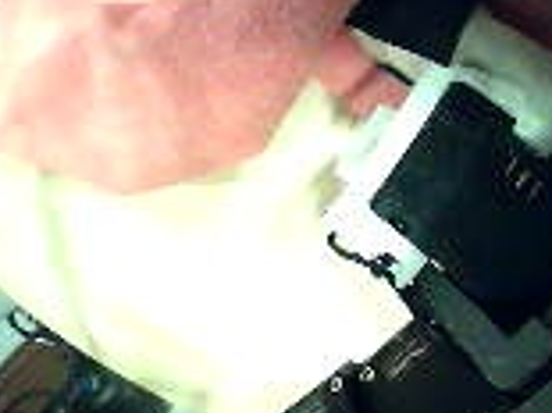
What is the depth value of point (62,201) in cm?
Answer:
19
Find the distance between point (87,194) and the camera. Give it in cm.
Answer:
18
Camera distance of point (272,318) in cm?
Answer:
19
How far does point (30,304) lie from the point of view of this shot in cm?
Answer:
28
